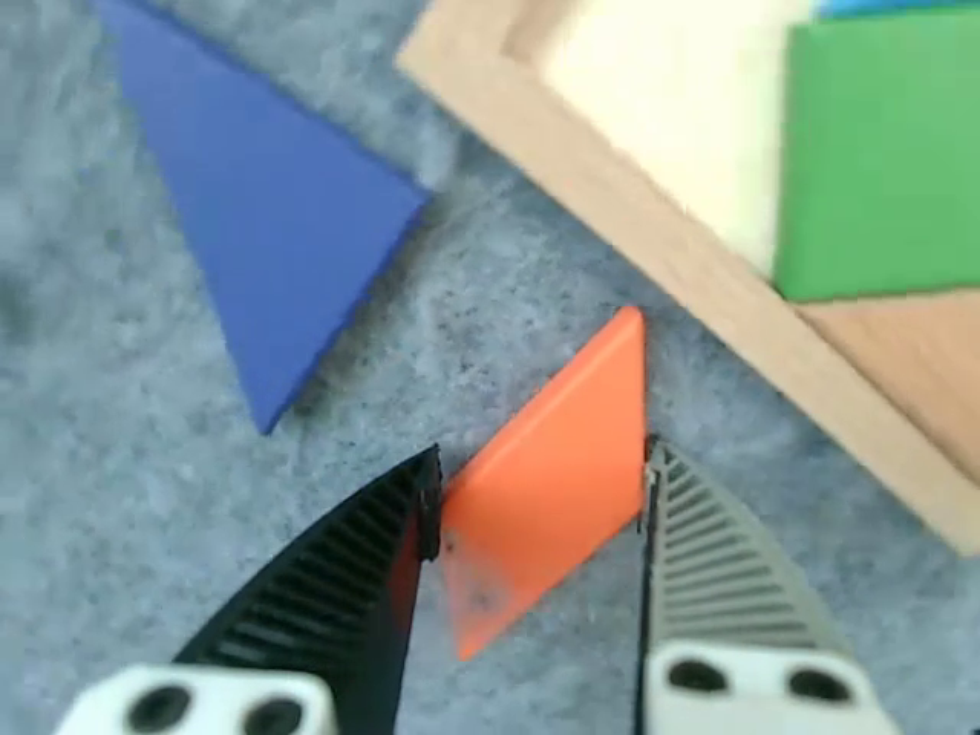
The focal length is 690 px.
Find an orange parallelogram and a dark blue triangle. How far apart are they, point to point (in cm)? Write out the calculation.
Orange parallelogram: pixel (553, 489), depth ≈ 11.3 cm
Dark blue triangle: pixel (294, 215), depth ≈ 9.4 cm
Gap in the image plane ≈ 5.5 cm
Depth gap = 11.3 - 9.4 = 1.9 cm
Distance = √(gap in the image plane² + depth gap²) = √(5.5² + 1.9²) = 5.8 cm
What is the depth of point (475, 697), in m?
0.143
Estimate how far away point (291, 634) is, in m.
0.085
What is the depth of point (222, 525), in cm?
12.5
